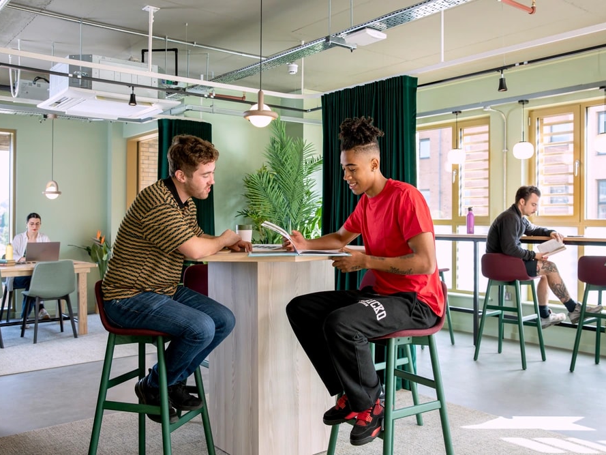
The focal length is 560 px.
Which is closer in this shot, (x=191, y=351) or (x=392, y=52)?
(x=191, y=351)

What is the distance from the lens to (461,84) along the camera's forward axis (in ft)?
21.8

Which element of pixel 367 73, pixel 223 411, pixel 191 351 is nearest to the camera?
pixel 191 351

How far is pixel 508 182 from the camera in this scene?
623 cm

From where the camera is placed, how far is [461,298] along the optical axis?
21.6 feet

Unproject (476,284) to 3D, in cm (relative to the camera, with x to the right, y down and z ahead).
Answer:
(174, 58, 567)

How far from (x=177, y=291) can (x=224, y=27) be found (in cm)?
315

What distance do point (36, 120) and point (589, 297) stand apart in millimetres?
7292

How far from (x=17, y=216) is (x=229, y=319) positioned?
629 centimetres

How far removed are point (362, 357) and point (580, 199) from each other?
178 inches

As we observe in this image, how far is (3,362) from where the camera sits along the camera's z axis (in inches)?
202

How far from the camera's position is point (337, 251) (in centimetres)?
260

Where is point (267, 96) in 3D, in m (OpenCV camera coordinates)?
(-0.48, -1.78, 7.66)

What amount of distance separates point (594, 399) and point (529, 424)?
842 millimetres

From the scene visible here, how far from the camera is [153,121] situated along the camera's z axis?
7608 millimetres

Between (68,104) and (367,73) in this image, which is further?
(367,73)

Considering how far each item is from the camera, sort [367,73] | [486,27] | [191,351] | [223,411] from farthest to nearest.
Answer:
1. [367,73]
2. [486,27]
3. [223,411]
4. [191,351]

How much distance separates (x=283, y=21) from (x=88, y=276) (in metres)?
5.29

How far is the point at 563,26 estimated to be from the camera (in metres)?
4.90

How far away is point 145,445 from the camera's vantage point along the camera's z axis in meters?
2.85

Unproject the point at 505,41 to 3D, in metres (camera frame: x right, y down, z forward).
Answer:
(1.93, -1.77, 5.37)

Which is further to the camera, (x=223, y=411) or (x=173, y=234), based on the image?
(x=223, y=411)

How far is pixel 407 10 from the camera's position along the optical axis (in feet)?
11.4
